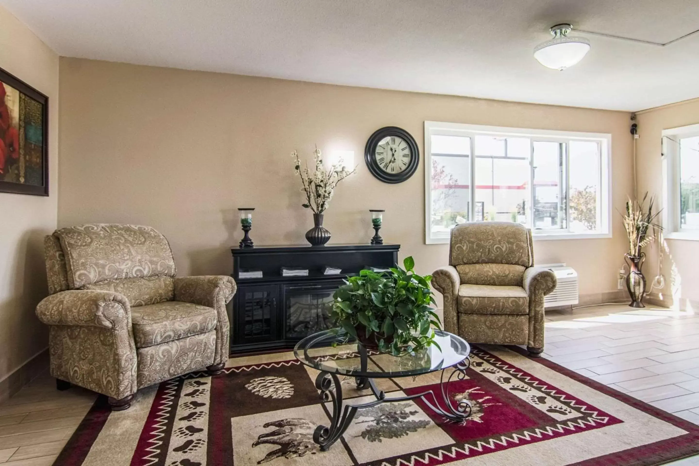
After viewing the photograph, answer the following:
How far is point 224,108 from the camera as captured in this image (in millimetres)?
3754

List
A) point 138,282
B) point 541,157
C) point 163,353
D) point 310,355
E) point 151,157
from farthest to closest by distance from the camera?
point 541,157 > point 151,157 > point 138,282 > point 163,353 > point 310,355

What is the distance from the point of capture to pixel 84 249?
276 cm

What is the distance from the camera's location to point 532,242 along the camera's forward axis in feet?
12.7

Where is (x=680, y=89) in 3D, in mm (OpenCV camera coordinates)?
(3429, -1485, 4277)

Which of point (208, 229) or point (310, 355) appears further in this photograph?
point (208, 229)

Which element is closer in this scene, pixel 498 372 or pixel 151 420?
pixel 151 420

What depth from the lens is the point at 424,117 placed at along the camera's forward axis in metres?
4.38

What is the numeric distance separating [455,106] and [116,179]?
11.2 ft

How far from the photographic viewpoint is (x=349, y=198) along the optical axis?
412cm

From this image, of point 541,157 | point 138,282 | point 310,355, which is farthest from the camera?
point 541,157

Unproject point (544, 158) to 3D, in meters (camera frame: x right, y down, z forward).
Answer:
(2.36, -0.90, 5.00)

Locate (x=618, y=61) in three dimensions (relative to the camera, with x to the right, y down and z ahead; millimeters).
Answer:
(2279, -1451, 3498)

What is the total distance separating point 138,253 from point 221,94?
162 cm

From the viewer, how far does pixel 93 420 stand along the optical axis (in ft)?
7.31

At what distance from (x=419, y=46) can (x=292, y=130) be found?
4.62ft

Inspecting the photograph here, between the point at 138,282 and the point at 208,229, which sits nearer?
the point at 138,282

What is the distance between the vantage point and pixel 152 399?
2.49m

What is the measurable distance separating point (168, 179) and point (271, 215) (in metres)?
0.94

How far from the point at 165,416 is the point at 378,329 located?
1.31 metres

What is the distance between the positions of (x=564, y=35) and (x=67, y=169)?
155 inches

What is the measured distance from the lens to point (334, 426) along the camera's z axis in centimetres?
196

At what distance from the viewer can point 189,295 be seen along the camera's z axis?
3021 millimetres
